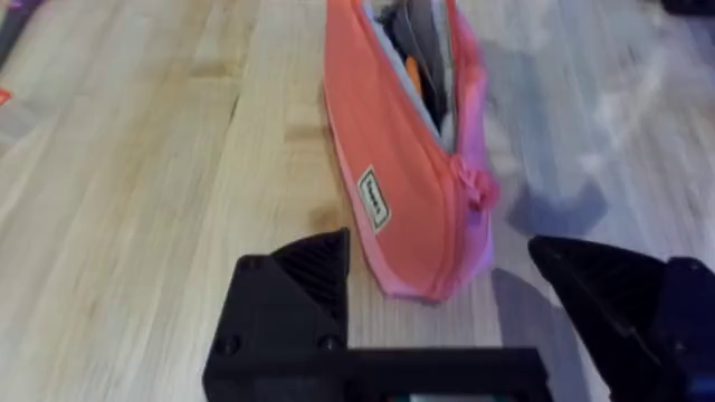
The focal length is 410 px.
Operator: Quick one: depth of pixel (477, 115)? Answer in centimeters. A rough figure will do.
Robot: 22
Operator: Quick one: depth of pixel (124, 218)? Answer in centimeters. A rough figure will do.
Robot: 29
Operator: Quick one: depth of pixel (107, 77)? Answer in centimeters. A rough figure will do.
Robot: 34
